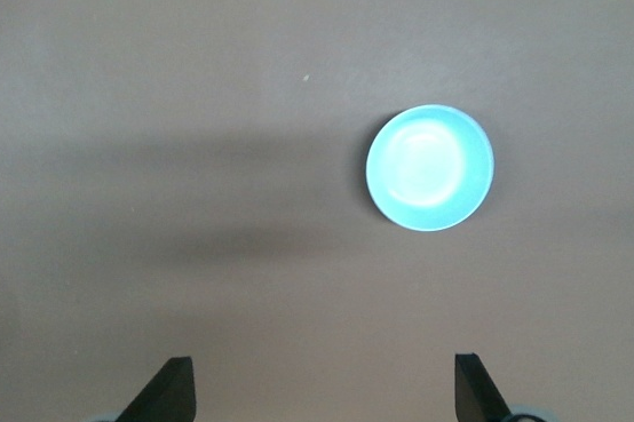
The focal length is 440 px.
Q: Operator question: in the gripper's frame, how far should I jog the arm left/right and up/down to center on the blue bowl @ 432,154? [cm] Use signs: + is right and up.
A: 9.2, 7.4
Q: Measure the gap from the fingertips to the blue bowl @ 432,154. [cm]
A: 31.6
